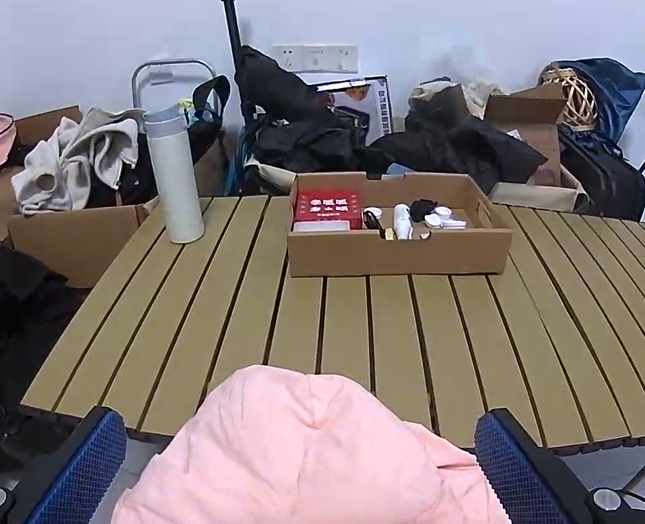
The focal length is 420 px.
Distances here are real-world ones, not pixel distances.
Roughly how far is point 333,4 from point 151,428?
3.797 ft

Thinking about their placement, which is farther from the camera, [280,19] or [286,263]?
[280,19]

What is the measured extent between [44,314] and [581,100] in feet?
4.850

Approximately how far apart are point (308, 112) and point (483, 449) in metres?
0.997

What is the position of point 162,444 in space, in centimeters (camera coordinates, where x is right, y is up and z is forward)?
(-15.7, -17.9, 35.9)

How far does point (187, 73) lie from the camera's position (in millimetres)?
1153

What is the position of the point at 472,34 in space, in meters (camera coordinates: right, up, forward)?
(0.450, 0.676, 1.040)

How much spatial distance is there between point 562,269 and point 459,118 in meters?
0.532

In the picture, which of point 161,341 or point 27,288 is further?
point 27,288

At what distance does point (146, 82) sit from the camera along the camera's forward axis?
1173mm

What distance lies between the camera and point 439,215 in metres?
0.693

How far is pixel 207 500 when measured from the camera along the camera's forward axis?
10.38 inches

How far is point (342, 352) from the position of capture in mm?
453

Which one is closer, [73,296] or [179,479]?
[179,479]

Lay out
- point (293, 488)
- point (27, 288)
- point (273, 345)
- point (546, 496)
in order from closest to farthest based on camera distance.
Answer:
point (546, 496)
point (293, 488)
point (273, 345)
point (27, 288)

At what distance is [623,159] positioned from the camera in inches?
38.19

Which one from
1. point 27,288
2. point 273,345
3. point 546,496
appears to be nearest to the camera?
point 546,496

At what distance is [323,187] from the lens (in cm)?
71.1

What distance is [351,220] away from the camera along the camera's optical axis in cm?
62.8

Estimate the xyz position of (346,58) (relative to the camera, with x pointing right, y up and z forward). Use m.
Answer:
(0.077, 0.607, 1.136)

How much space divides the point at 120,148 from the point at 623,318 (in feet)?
3.168

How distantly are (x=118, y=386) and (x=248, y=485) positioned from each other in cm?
21.8

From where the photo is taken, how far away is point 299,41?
110.7cm
